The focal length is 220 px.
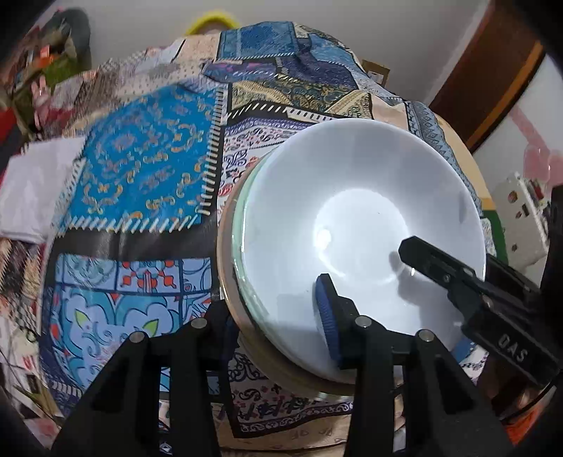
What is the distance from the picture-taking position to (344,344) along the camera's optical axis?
0.068m

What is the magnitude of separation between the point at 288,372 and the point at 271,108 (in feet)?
0.950

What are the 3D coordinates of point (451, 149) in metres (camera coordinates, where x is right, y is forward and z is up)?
(0.338, 0.313, 0.155)

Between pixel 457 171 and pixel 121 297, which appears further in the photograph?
pixel 457 171

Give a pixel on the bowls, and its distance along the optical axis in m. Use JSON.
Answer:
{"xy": [352, 197], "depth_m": 0.145}

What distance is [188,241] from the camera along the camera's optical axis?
0.574 feet

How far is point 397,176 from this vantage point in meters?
0.137

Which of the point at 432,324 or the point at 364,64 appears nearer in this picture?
the point at 432,324

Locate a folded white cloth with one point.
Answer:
(35,190)

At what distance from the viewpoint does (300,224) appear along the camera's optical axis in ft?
0.418

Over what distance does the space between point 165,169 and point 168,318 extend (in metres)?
0.153

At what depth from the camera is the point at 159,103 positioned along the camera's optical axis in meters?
0.252

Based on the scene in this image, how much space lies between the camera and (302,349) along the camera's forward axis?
7.7 cm

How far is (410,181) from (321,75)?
0.435 meters

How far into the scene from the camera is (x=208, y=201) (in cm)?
19.3

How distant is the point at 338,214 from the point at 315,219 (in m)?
0.017

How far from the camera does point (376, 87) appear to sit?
0.478 meters

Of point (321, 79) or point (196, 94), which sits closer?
point (196, 94)

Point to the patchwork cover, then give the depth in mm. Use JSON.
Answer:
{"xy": [141, 169], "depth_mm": 197}

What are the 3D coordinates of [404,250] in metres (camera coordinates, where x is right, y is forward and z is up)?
(0.080, 0.126, -0.016)
